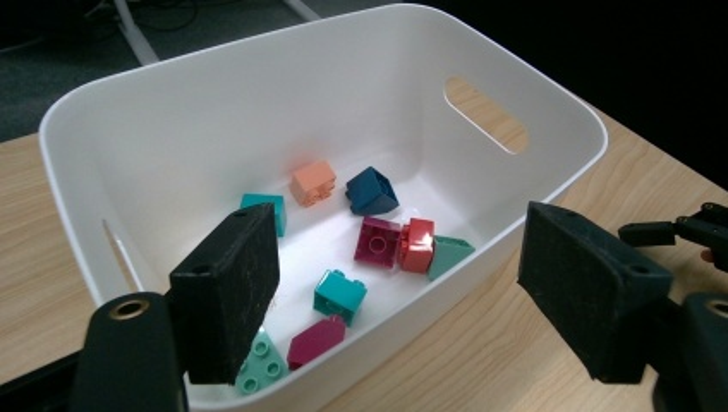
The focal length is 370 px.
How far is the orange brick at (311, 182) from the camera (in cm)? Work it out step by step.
True size ≈ 4.2 cm
Edge pixels: (291, 193), (334, 172)
Apparent size = sqrt((334 - 291)^2 + (193 - 172)^2) = 48 px
Distance = focal length * true size / apparent size = 370 * 4.2 / 48 = 32.4 cm
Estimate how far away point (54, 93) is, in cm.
131.7
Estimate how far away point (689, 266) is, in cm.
34.1
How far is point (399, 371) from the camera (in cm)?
26.1
